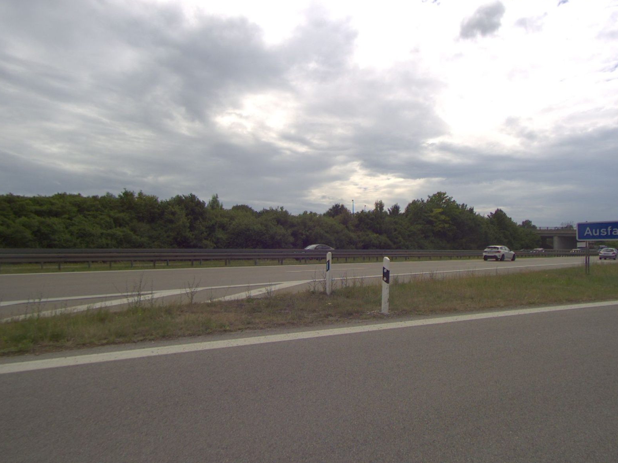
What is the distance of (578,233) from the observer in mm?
21284

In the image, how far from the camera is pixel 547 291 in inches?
437

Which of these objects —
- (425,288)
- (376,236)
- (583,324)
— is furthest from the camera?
(376,236)

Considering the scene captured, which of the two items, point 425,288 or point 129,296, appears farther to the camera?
point 425,288

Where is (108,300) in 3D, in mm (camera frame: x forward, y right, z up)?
(8013, -4181, -1385)

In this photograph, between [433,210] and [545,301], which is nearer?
[545,301]

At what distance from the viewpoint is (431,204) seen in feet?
258

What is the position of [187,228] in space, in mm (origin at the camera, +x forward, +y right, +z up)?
(41624, -13109, 316)

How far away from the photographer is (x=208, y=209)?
47351mm

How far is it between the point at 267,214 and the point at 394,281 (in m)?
47.4

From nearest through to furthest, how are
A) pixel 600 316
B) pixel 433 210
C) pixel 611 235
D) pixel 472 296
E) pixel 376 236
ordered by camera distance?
pixel 600 316
pixel 472 296
pixel 611 235
pixel 376 236
pixel 433 210

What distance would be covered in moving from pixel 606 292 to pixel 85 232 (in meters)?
35.2

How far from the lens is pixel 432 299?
9.57 meters

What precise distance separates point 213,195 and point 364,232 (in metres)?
25.1

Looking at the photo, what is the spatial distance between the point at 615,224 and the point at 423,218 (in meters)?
55.0

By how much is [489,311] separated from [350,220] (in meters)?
55.0

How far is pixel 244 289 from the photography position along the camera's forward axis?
10158mm

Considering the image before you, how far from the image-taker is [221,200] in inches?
2104

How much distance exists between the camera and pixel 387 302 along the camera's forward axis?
8.58 meters

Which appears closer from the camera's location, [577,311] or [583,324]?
[583,324]

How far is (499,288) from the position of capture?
468 inches

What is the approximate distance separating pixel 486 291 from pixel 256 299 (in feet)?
21.4

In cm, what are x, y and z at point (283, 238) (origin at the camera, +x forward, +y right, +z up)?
(4764, -313, -81)
